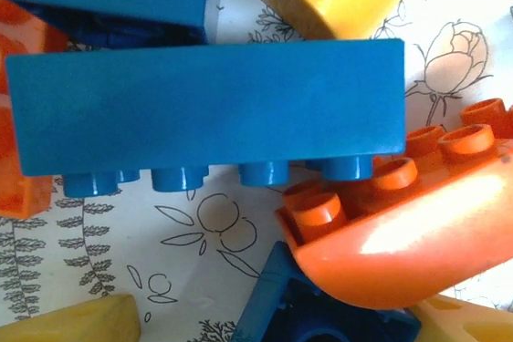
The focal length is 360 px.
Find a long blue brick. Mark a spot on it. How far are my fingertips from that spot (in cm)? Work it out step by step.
Where the fingertips would meet: at (262, 305), depth ≈ 9.4 cm
Long blue brick: at (174, 111), depth ≈ 5.7 cm
Ahead = object depth − fingertip depth = 5.7 − 9.4 = -3.7 cm
Right of the fingertips ≈ -1.5 cm
Down from the fingertips ≈ -4.5 cm
Straight-line distance = √(ahead² + right² + down²) = √((-3.7)² + (-1.5)² + (-4.5)²) = 6.0 cm
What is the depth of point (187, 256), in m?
0.093
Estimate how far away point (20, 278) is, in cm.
9.1
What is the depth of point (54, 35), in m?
0.077
